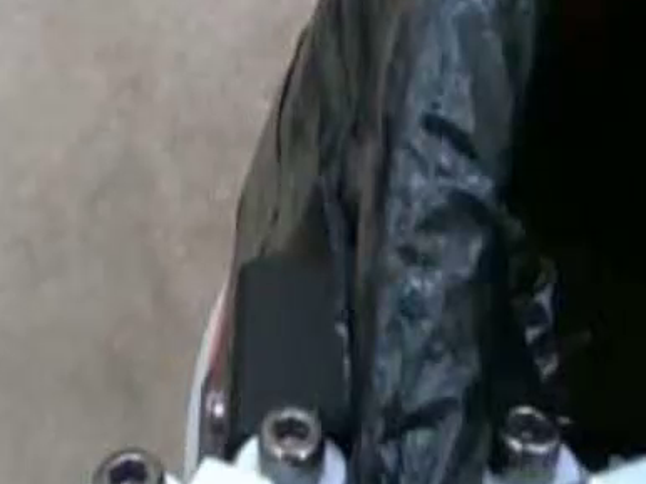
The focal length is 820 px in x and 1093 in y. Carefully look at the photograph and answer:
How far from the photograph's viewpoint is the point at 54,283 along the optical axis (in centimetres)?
48.2

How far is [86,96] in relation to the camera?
1.794 feet

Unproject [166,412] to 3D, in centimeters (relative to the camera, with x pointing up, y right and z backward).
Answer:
(-7.3, -8.9, -46.1)

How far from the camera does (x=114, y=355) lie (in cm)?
47.0

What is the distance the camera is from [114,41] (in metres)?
0.57

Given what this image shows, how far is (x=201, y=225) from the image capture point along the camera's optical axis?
52.0cm

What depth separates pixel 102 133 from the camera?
0.54 meters

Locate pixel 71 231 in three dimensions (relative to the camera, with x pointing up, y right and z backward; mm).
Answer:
(5, -157, -499)

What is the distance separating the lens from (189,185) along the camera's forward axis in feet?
1.74

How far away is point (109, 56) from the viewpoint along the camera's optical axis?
22.31 inches

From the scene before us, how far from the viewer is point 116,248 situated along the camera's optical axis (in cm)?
50.0

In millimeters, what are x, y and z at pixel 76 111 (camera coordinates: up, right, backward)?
(66, -166, -540)
